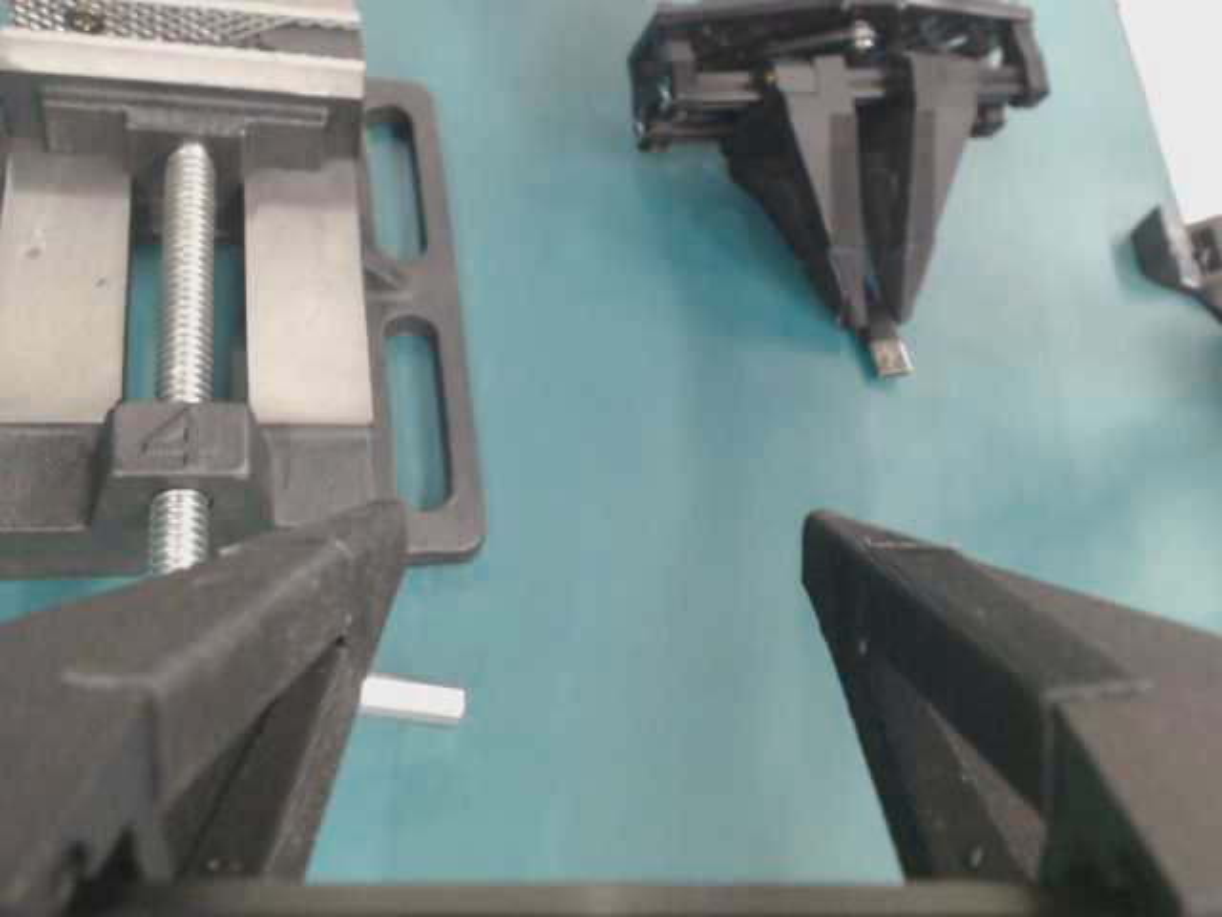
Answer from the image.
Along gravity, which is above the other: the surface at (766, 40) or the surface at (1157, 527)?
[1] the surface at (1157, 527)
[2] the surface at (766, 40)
[2] the surface at (766, 40)

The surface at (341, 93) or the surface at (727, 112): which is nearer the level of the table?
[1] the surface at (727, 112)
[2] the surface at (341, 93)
[1] the surface at (727, 112)

